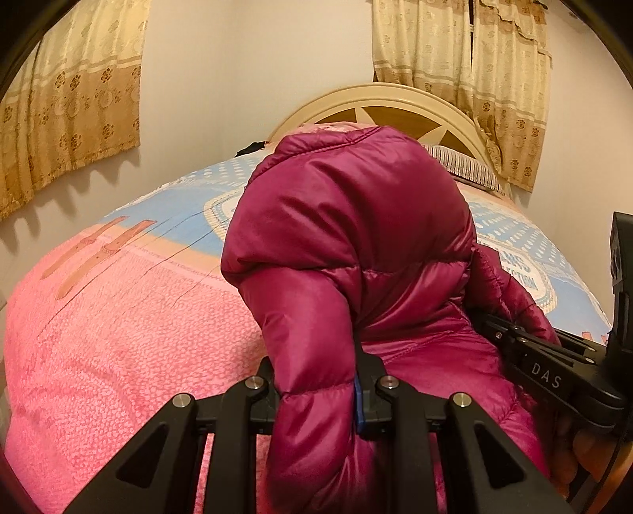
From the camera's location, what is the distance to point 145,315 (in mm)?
244

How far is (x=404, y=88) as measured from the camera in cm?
123.5

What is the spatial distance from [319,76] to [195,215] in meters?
1.645

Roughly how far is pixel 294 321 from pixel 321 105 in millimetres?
1864

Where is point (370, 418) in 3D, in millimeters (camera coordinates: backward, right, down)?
(-63, 16, 44)

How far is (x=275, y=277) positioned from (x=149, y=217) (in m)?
0.536

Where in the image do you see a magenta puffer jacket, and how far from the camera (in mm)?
[348, 221], 97 mm

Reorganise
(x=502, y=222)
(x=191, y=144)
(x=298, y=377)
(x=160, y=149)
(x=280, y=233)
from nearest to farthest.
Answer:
(x=298, y=377)
(x=280, y=233)
(x=502, y=222)
(x=160, y=149)
(x=191, y=144)

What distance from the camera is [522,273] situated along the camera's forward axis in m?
0.436

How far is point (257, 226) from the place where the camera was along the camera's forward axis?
0.099 meters

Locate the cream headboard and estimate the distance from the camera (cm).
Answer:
[396,99], 129.8 cm

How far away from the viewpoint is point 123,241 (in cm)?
36.7

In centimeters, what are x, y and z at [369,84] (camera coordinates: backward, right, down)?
(-129.6, 36.1, -131.5)

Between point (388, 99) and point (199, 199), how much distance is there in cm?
148.9

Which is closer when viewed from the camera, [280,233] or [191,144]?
[280,233]

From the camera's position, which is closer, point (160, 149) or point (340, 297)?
point (340, 297)

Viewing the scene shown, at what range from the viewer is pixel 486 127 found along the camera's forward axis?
3.945ft

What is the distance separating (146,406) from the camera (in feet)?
0.510

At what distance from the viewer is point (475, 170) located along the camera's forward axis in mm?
1152
